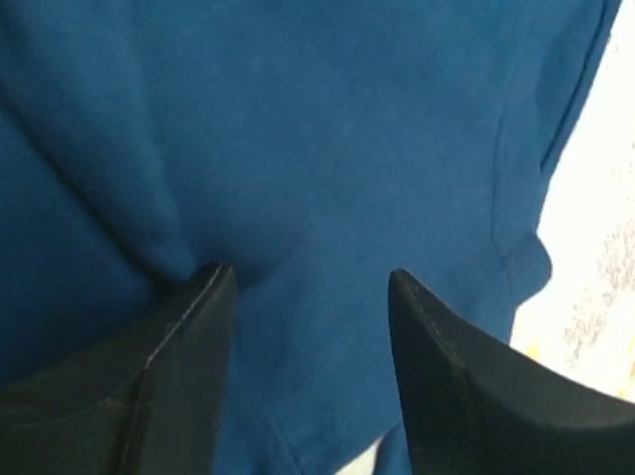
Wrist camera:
Question: Okay, the surface at (150, 353) versus the surface at (419, 287): which one's closer to the camera?
Answer: the surface at (150, 353)

Question: depth from camera for the surface at (450, 330)
Answer: 0.100 m

Question: Tell which is farther away: the surface at (492, 156) or the surface at (33, 166).
Answer: the surface at (492, 156)

